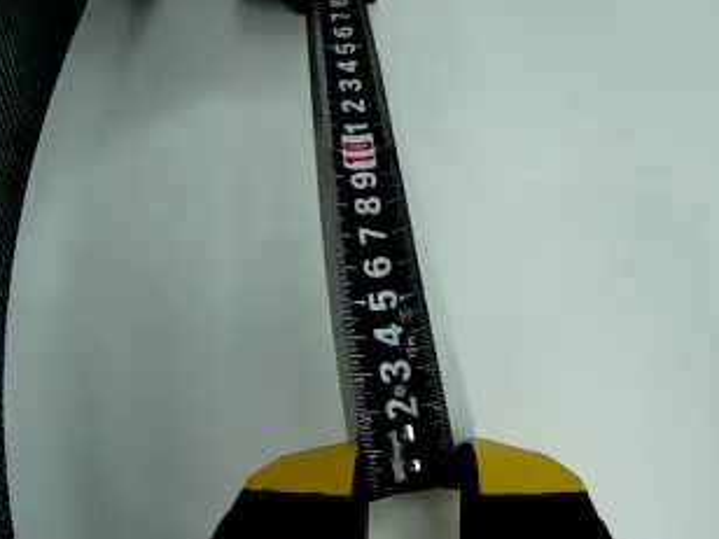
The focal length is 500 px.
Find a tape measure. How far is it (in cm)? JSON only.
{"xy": [388, 351], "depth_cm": 11.8}
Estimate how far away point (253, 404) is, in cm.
13.2
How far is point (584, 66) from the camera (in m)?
0.186
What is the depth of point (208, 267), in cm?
15.2
